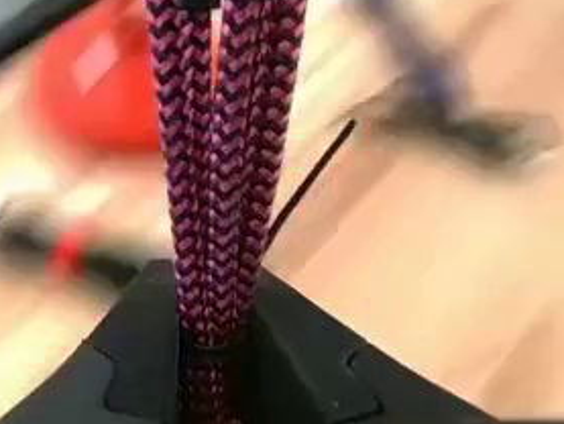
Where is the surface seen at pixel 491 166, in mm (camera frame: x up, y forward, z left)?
(30, 451, -129)

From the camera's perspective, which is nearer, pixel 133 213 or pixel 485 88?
pixel 133 213

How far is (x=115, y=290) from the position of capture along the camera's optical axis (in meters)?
0.350

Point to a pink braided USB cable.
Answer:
[245,54]

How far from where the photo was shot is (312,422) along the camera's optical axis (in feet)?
0.223

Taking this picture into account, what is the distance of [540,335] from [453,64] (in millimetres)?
220

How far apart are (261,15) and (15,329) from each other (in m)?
0.320

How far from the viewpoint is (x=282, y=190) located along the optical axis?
0.422 meters

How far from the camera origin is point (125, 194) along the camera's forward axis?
1.337 ft

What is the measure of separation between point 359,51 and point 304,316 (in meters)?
0.452

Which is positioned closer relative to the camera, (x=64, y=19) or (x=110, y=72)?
(x=110, y=72)

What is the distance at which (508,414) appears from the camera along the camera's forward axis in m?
0.347

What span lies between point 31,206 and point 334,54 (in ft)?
0.836

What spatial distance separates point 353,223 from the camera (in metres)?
0.411

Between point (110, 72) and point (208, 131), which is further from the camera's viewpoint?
point (110, 72)

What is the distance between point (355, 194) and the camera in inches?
16.75

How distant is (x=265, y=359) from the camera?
0.269 ft

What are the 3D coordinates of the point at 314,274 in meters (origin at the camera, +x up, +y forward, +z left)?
(-0.035, 0.386, -0.016)
